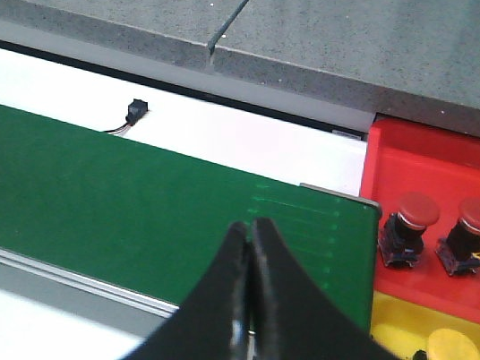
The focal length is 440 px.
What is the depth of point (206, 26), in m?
0.599
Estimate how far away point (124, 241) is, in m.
0.361
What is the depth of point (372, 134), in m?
0.551
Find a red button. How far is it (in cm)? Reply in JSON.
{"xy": [417, 208], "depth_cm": 40.2}
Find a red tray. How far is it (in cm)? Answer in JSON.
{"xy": [450, 167], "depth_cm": 56.0}
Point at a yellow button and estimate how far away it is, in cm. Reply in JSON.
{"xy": [448, 344], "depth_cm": 31.0}
